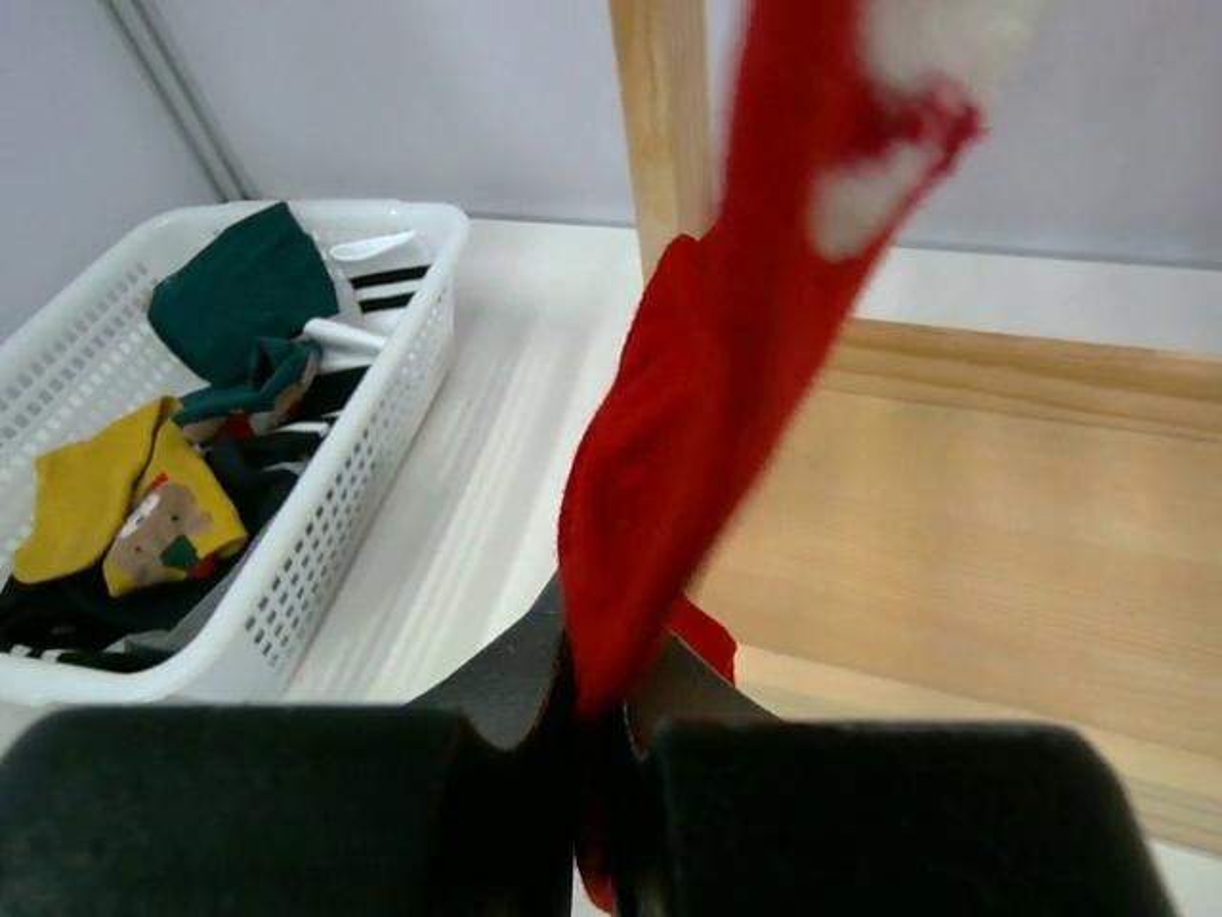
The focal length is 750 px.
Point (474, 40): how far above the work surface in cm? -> 13.7 cm
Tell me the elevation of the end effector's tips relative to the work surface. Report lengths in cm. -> 21.9 cm
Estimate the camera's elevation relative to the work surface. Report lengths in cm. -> 34.3 cm
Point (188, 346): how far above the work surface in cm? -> 6.1 cm
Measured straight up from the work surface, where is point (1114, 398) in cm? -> 2.7 cm
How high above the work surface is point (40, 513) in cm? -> 4.4 cm
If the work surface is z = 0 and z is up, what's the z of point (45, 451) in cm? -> 5.4 cm
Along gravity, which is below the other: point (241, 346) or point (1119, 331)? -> point (1119, 331)
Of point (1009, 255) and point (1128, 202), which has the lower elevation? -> point (1009, 255)
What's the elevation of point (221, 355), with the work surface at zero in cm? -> 5.3 cm
